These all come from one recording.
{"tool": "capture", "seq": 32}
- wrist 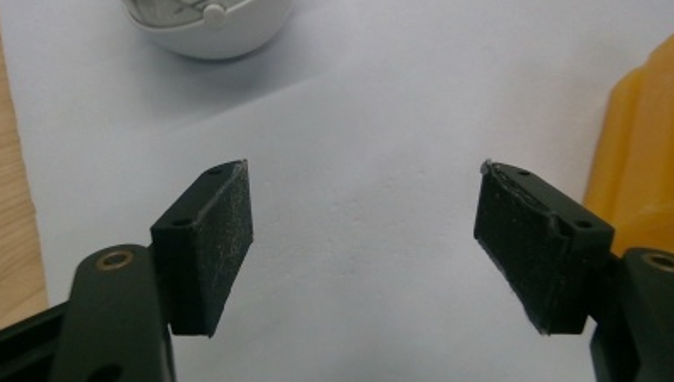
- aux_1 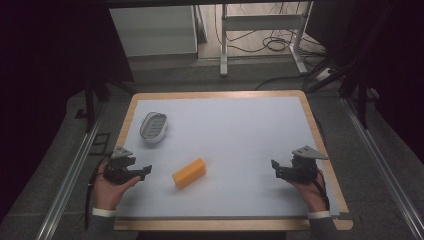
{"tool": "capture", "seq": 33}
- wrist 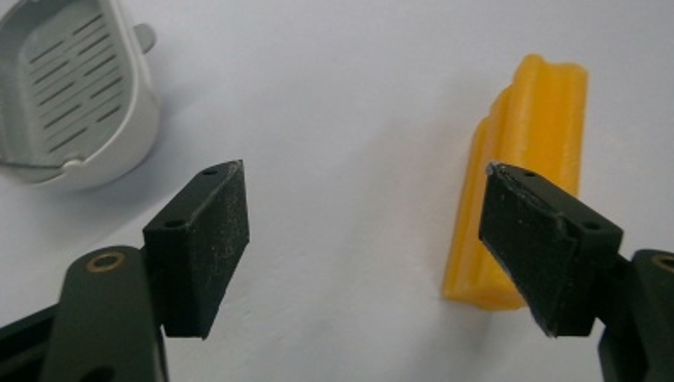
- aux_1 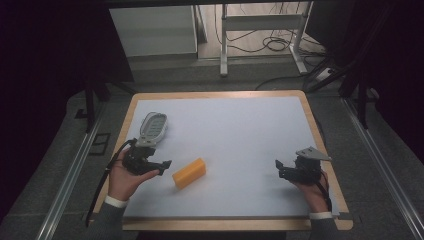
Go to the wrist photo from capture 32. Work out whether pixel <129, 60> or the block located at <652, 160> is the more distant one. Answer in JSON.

{"value": "pixel <129, 60>"}

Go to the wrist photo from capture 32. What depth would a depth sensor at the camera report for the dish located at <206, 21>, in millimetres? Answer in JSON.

{"value_mm": 158}

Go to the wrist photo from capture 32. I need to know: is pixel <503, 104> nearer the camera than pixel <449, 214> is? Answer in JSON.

{"value": false}

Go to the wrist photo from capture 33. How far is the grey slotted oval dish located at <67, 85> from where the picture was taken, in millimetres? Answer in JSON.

{"value_mm": 207}

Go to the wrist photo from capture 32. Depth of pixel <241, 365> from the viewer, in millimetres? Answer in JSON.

{"value_mm": 141}

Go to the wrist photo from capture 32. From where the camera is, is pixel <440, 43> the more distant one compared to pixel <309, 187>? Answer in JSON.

{"value": true}

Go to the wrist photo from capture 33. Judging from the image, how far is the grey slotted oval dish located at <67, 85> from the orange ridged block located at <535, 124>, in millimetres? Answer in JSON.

{"value_mm": 243}

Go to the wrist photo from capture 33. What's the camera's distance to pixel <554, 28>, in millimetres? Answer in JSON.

{"value_mm": 256}

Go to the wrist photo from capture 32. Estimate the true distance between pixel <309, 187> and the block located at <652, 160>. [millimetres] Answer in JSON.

{"value_mm": 141}

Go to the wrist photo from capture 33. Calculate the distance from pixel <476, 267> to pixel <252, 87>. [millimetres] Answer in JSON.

{"value_mm": 176}

